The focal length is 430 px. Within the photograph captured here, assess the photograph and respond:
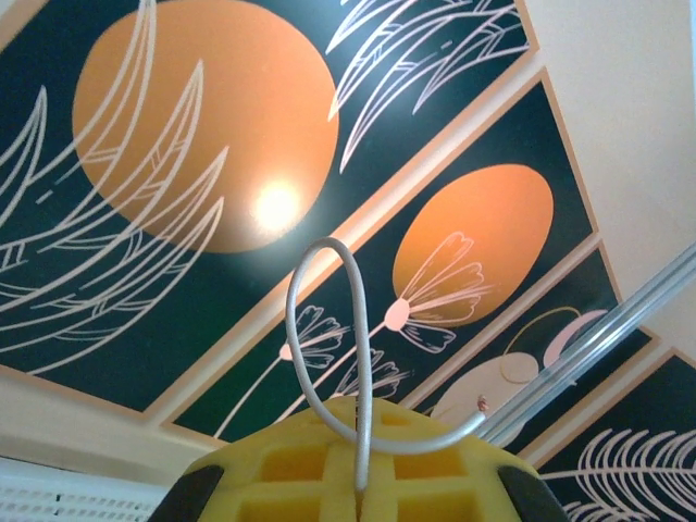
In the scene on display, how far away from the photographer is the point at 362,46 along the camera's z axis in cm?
39.1

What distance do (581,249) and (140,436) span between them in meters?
0.70

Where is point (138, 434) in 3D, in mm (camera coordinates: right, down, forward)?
(-256, 211, 527)

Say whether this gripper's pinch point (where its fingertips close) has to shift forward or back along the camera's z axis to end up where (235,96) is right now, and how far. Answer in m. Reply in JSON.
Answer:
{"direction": "forward", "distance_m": 0.277}

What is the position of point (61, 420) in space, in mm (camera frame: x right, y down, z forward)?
(-314, 173, 470)

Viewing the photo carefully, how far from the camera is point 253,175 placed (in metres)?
0.42

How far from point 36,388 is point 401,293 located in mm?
430

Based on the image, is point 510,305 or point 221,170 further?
point 510,305

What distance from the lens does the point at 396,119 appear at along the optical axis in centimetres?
44.4

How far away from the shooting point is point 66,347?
0.43 metres

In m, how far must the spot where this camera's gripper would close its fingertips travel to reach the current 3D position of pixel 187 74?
0.34

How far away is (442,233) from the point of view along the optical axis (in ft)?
1.82

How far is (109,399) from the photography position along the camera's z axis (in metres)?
0.48

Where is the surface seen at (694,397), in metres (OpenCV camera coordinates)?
(0.598, 0.230, 0.731)

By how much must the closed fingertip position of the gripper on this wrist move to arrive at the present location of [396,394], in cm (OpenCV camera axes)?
(8.1, 18.1, 61.2)

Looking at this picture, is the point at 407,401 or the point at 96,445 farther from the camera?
the point at 407,401

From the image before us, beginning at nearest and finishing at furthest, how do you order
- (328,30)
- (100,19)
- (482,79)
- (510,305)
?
(100,19)
(328,30)
(482,79)
(510,305)

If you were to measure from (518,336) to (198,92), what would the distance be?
649mm

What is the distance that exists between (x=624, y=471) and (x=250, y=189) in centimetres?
78.2

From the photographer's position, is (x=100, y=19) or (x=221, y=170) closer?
(x=100, y=19)

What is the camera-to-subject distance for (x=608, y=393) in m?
0.81

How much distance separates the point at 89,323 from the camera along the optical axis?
42.8cm

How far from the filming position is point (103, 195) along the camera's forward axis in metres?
0.37

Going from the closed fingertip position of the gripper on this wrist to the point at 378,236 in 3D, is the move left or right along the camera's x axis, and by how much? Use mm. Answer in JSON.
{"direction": "right", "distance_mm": 38}

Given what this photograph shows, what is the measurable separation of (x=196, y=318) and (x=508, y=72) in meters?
0.44

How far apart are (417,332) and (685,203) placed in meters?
0.54

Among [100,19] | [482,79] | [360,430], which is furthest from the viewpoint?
[482,79]
